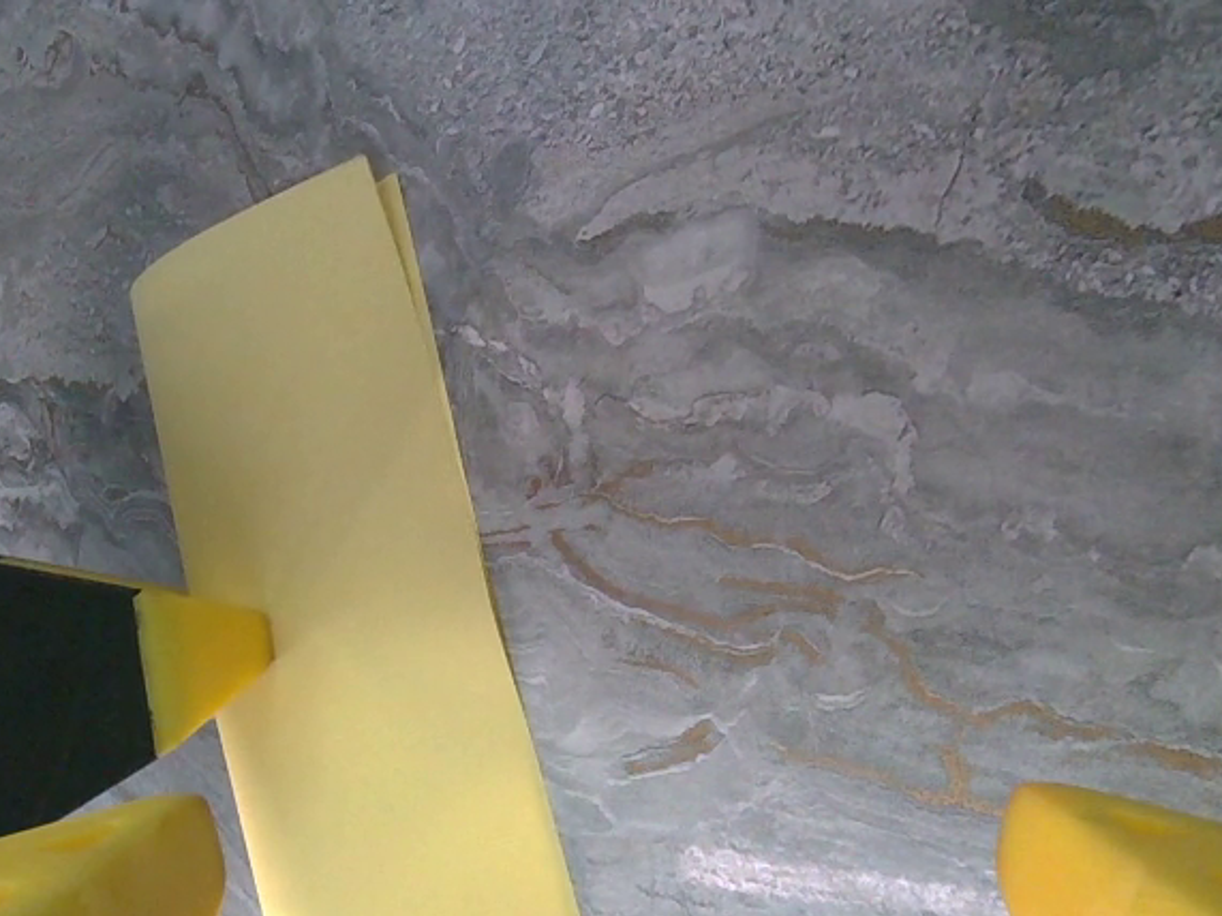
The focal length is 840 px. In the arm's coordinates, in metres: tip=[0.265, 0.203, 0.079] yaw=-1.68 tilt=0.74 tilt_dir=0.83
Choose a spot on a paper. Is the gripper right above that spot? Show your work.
Paper: pixel (382, 765)
Going straight down, the gripper lands at: (828, 704)
Error right in the picture ≈ -0.112 m
Error up in the picture ≈ -0.029 m
Picture right, in the arm's axes = (cos(yaw), sin(yaw)) = (cos(-1.68), sin(-1.68)) = (-0.109, -0.994)
Picture up, in the arm's axes = (-sin(yaw), cos(yaw)) = (0.994, -0.109)
Move = error right × picture right + error up × picture up = -0.112 × (-0.109, -0.994) + (-0.029) × (0.994, -0.109) = (-0.017, 0.114) m
New position = tip + move = (0.265, 0.203) + (-0.017, 0.114) = (0.248, 0.317) m
Length of the move = √((-0.017)² + 0.114²) = 0.115 m
Lined up (within 0.02 m)? 0.115 ≥ 0.02, so no
